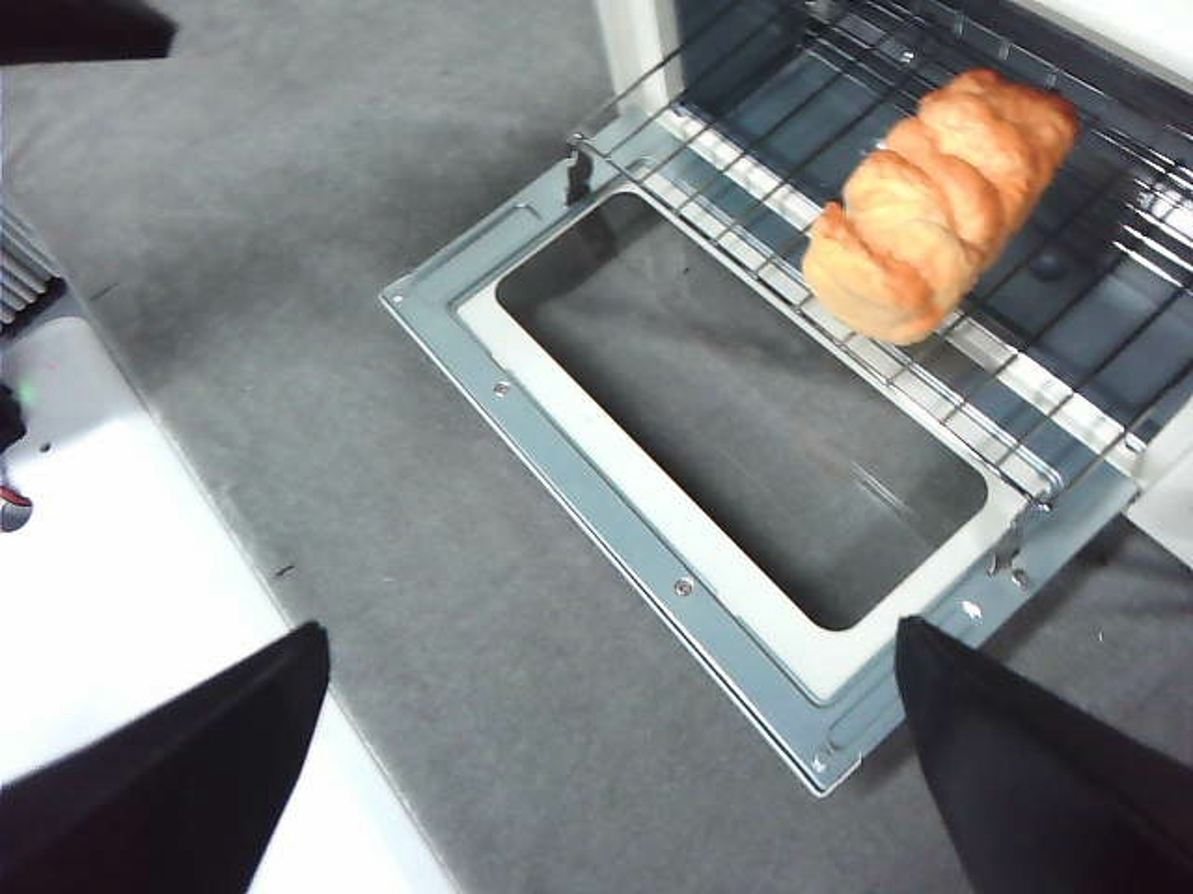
- When adding a border on one side to centre the oven at (802, 483), which side gets the border, right or left?
a: right b: left
- a
- Swinging the camera right or left: which one points it more away from the oven at (802, 483)?
a: left b: right
- a
